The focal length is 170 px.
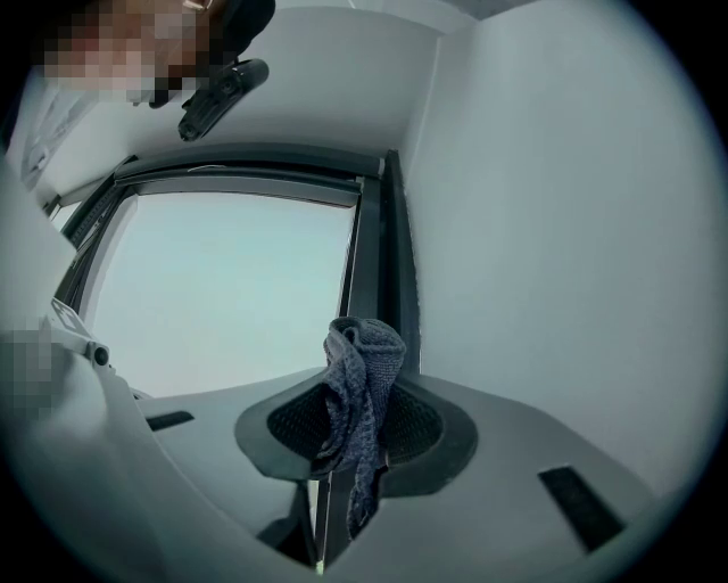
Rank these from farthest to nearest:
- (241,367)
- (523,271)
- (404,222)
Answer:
(241,367), (404,222), (523,271)

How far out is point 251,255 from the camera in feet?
1.018

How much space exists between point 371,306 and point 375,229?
115mm

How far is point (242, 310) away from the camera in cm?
27.5

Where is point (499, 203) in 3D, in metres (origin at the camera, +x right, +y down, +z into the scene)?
(0.076, -0.047, 0.076)

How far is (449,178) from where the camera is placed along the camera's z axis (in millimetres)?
129

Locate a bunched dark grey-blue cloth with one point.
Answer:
[361,399]

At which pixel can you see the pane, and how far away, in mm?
[226,295], 276 mm

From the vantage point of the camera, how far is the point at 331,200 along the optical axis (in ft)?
1.209

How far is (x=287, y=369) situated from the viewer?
0.262 metres

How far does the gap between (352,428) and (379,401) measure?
24mm

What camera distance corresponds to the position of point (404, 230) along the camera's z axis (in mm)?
206

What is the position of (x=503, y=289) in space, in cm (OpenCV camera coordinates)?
(7.0, 0.1, 7.2)

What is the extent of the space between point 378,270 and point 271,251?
0.243 metres

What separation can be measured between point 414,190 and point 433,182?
5.6 cm

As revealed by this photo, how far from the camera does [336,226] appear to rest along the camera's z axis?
36.7 centimetres

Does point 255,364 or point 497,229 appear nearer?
point 497,229

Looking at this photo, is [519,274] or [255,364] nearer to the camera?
[519,274]

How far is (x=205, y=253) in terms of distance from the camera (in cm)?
28.8
